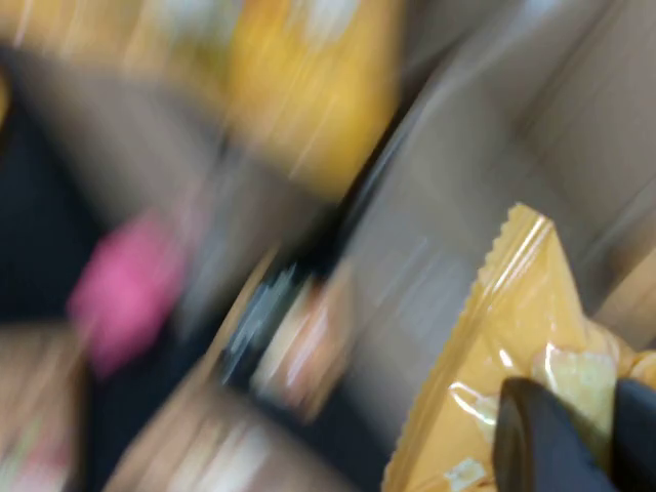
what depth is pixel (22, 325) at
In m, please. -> 0.388
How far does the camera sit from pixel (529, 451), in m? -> 0.089
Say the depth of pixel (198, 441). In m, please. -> 0.374
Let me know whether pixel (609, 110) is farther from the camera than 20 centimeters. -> Yep.
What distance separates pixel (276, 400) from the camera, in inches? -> 15.8
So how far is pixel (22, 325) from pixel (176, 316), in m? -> 0.093
